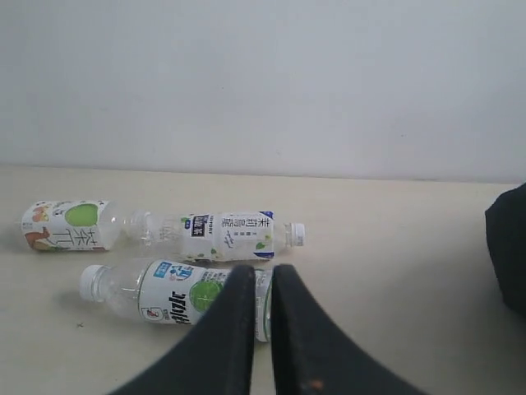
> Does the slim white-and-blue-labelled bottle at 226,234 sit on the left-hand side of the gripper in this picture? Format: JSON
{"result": true}
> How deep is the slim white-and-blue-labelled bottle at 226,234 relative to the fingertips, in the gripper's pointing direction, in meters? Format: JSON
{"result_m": 0.361}
